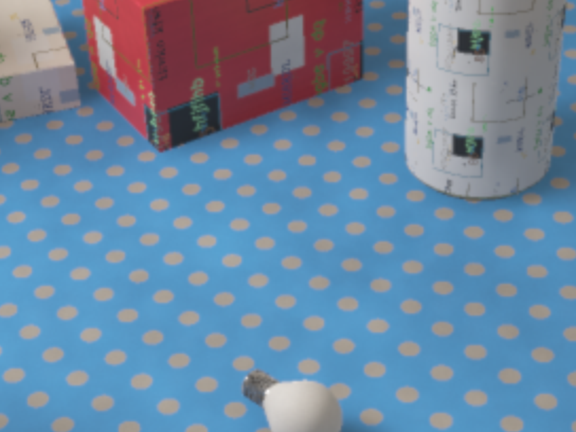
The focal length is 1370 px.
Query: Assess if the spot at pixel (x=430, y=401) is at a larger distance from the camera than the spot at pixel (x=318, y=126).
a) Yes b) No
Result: b)
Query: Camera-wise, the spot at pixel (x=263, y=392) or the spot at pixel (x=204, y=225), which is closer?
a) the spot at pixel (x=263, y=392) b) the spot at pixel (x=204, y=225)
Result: a)
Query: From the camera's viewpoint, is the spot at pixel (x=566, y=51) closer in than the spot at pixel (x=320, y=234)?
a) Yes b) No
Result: b)
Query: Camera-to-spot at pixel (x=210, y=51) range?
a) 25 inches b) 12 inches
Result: a)
